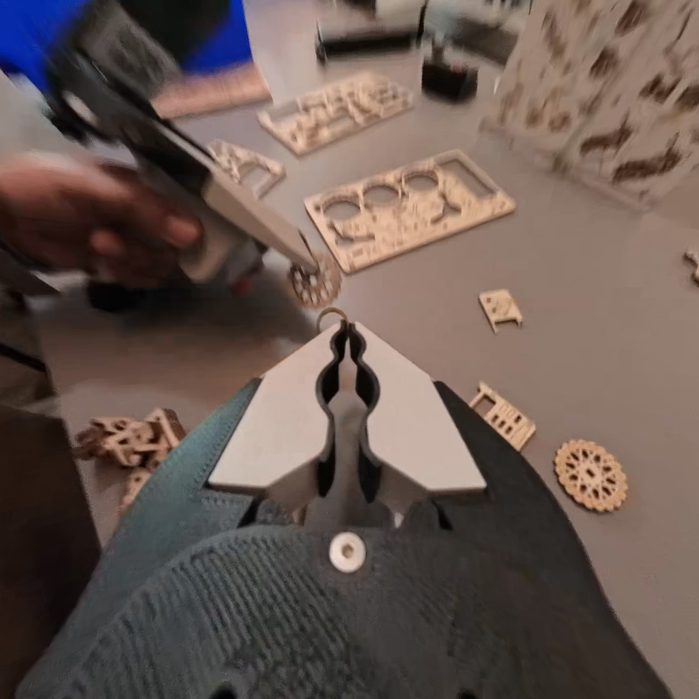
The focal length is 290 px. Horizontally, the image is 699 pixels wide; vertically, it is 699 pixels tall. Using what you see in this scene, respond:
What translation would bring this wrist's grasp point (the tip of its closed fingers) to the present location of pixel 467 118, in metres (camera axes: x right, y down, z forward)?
(0.133, -0.247, 0.178)

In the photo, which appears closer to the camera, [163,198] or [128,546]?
[128,546]

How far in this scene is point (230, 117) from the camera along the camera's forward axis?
34.8cm

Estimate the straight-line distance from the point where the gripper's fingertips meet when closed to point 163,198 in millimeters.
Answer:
118

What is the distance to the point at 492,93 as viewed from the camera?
0.356 metres

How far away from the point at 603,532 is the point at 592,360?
0.098 meters

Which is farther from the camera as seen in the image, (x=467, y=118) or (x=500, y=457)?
(x=467, y=118)

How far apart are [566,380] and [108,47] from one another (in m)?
0.323

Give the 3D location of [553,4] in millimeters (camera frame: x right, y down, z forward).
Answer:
(162, -274, 233)

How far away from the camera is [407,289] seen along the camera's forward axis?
0.221 meters

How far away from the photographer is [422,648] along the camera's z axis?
40 mm

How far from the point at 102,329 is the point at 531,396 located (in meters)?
0.296

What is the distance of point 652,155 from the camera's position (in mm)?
237

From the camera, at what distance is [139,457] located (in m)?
0.139

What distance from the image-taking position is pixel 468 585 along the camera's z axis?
0.046 meters

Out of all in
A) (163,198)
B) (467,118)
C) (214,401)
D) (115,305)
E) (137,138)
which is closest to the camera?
(137,138)

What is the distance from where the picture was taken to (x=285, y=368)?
9.9 cm

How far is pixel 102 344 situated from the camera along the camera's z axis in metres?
0.207

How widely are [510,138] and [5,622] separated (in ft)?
1.545

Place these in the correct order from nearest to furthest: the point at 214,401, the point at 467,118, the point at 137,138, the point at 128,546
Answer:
the point at 128,546 < the point at 137,138 < the point at 214,401 < the point at 467,118

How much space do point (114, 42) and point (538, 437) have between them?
1.044ft

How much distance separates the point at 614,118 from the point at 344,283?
0.867 ft

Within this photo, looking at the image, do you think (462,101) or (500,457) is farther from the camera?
(462,101)

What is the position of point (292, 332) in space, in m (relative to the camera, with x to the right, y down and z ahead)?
(-0.040, -0.012, 0.207)

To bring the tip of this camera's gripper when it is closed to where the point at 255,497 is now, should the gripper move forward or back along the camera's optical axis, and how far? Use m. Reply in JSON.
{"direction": "back", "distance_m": 0.090}

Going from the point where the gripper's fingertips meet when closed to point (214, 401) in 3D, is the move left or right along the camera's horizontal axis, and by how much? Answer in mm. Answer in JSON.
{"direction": "left", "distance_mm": 85}

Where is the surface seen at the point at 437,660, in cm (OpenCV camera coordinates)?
(1.2, 4.2, 3.9)
